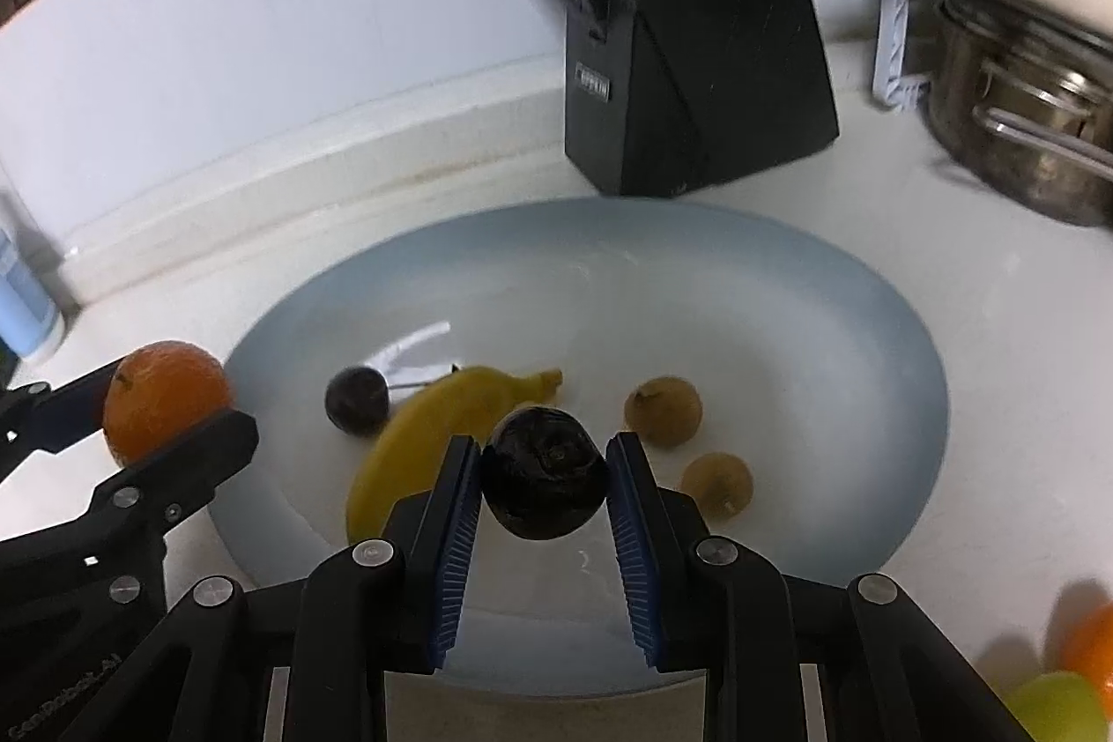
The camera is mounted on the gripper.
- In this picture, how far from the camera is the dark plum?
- From the lens, the dark plum is about 8.0 inches away.
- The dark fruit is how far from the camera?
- The range from the camera to the dark fruit is 4.3 inches.
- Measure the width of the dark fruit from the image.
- In reality, the dark fruit is 1.1 inches wide.
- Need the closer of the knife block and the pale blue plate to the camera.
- Of the knife block and the pale blue plate, nearest the camera position is the pale blue plate.
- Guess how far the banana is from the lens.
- The depth of the banana is 7.3 inches.
